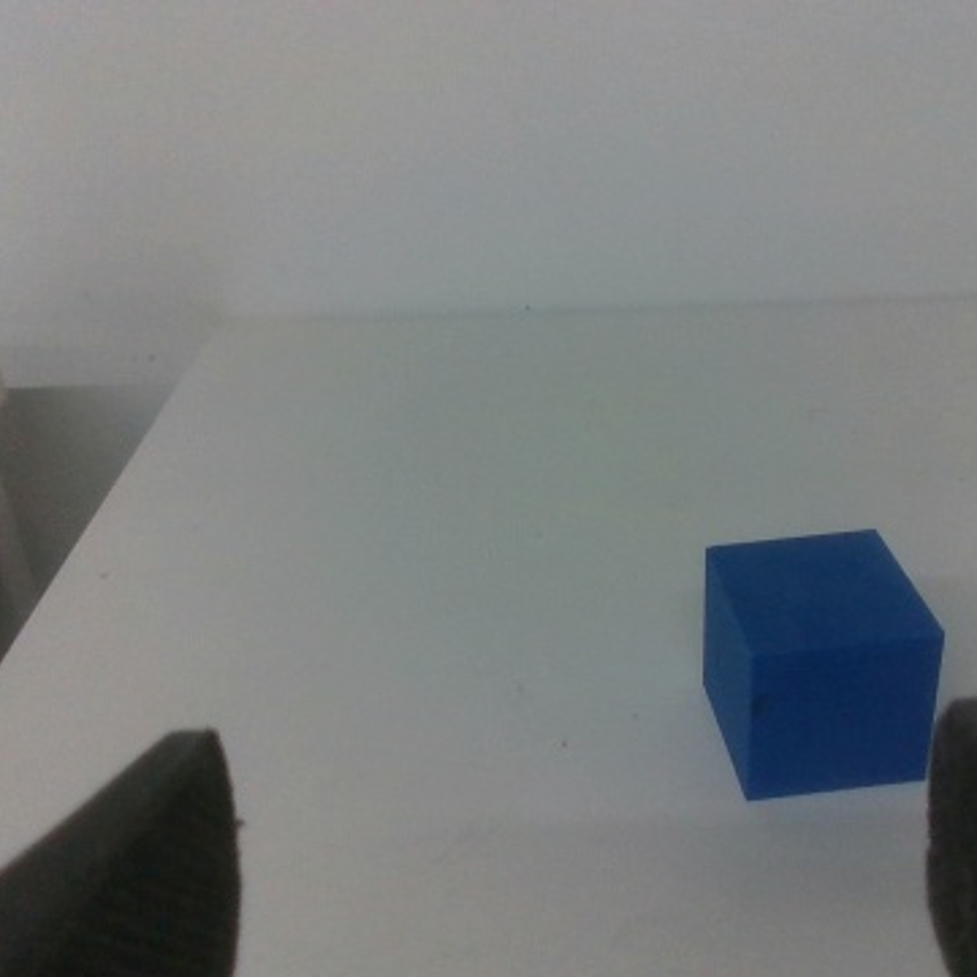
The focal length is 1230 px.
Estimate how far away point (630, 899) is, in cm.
30.8
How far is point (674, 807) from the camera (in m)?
0.334
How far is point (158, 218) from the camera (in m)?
0.627
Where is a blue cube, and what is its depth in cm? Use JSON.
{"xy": [826, 633], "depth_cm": 31.1}
